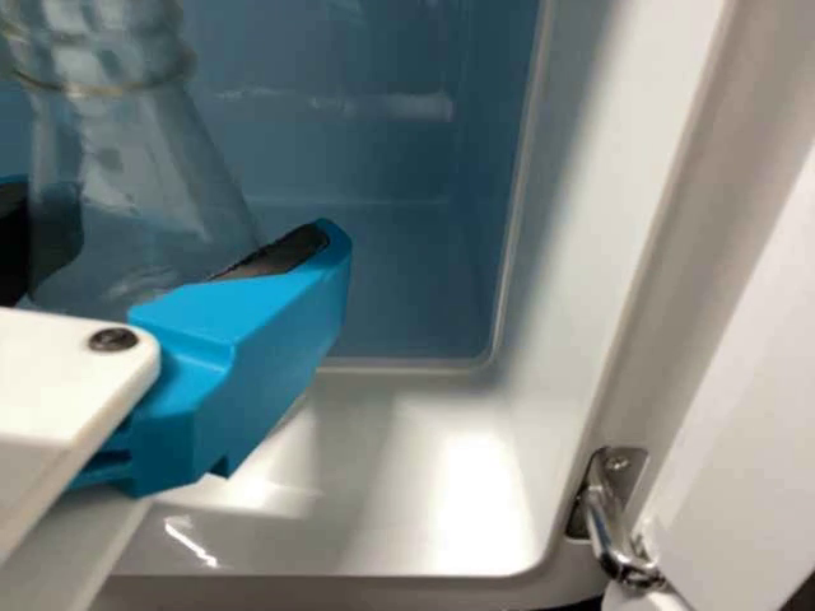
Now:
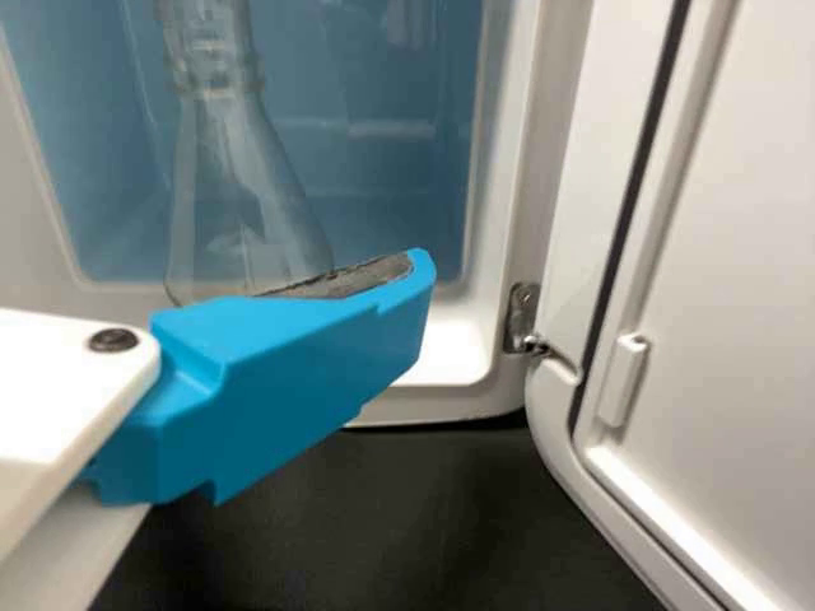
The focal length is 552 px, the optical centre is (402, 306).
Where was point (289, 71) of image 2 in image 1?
[245, 26]
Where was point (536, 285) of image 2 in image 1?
[642, 449]
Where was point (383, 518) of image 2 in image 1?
out of view
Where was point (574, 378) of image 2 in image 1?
out of view
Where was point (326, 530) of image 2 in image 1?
out of view
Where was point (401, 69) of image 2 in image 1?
[406, 23]
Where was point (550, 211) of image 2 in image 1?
[696, 335]
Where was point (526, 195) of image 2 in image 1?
[646, 300]
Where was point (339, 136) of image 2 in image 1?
[318, 119]
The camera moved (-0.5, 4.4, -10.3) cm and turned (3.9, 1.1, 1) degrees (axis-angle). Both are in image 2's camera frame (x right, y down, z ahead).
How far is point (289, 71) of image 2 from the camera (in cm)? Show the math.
In image 1: (245, 26)
Lens distortion: small
With the camera's turn undone = (245, 26) rotated by (-3.9, -1.1, -1) degrees = (234, 73)
Disparity in x = 234 - 289 = -55 px
Pixels from centre = 234 - 402 = -168 px
Depth = (focal length * move right - pixels from centre * move ahead) / disparity = (552 * (-0.5) - (-168) * (-10.3)) / (-55) = (-276 - 1730.4) / (-55) = -2006.4 / (-55) = 36.5 cm
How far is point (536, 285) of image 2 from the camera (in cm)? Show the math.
In image 1: (642, 449)
Lens distortion: small
With the camera's turn undone = (642, 449) rotated by (-3.9, -1.1, -1) degrees = (637, 484)
Disparity in y = 484 - 285 = 199 px
Pixels from centre = 484 - 306 = 178 px
Depth = (focal length * move down - pixels from centre * move ahead) / disparity = (552 * 4.4 - 178 * (-10.3)) / 199 = (2428.8 - (-1833.4)) / 199 = 4262.2 / 199 = 21.4 cm
